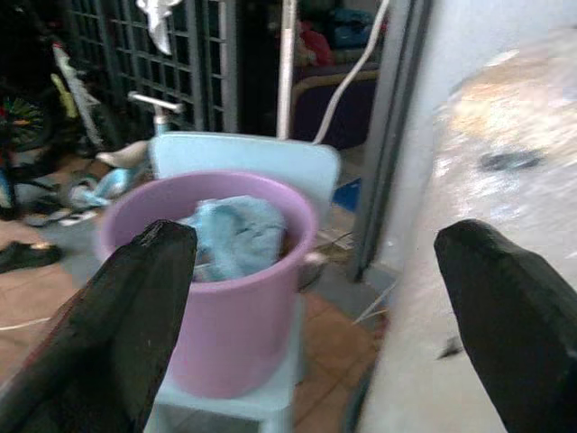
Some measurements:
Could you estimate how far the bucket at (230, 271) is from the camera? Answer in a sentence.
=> The distance between the lens and the bucket at (230, 271) is 486 mm.
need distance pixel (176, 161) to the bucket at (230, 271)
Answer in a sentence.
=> The Euclidean distance from pixel (176, 161) to the bucket at (230, 271) measures 319 mm.
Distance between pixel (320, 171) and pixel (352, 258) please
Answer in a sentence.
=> The distance separating pixel (320, 171) and pixel (352, 258) is roughly 635 mm.
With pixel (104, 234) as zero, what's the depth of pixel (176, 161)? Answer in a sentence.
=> Seen from the camera, pixel (176, 161) lies further off than pixel (104, 234) by about 194 mm.
